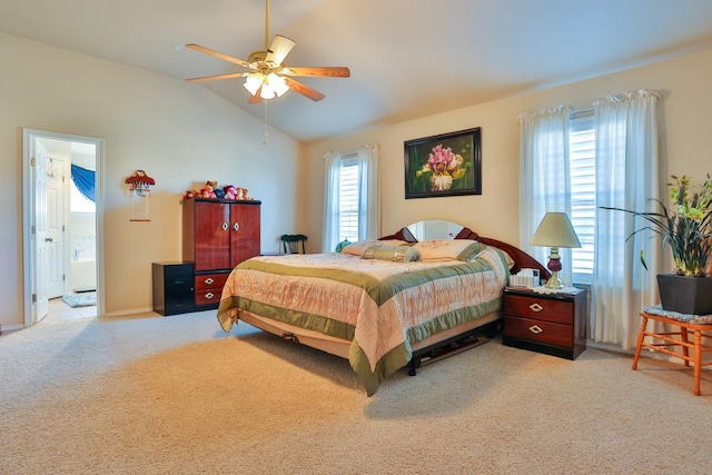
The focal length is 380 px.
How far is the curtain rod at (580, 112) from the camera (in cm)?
359.2
